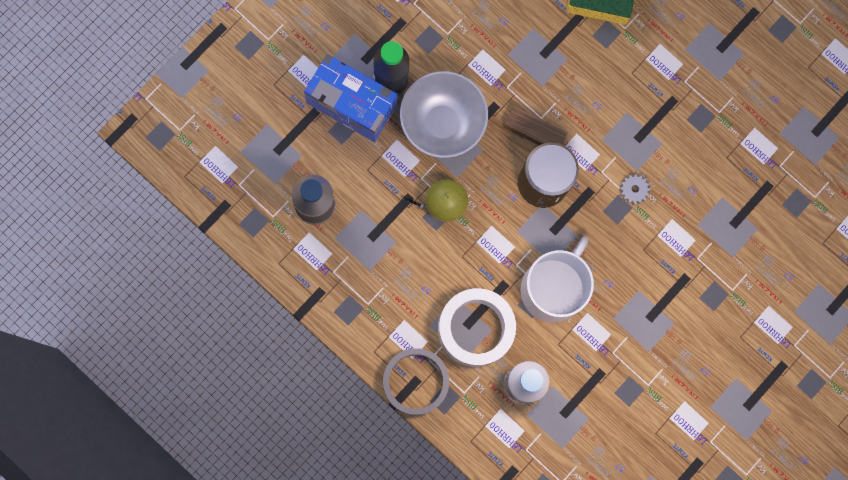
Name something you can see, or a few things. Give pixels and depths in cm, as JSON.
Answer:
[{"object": "bottle", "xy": [391, 67], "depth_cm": 191.7}]

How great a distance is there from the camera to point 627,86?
2056 millimetres

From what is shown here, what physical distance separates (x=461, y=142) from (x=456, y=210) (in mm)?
112

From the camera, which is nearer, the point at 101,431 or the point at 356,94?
the point at 356,94

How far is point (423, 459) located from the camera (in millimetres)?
2856

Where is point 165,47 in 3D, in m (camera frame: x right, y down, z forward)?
(-0.547, -0.407, 2.963)

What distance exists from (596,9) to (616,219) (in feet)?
1.004

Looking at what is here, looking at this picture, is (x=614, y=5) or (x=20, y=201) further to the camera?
(x=20, y=201)

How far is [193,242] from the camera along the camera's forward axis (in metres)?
2.905

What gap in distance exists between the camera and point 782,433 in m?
1.989

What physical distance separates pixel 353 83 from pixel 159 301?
1.076m

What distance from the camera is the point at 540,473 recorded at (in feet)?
6.459

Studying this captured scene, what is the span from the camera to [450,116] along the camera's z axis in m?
2.036

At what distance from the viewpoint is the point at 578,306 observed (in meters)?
1.995

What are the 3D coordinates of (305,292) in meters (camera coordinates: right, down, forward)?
(-0.169, 0.075, 1.994)

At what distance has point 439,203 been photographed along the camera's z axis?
1.966 metres

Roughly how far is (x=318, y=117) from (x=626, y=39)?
18.44 inches

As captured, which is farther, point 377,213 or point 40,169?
point 40,169
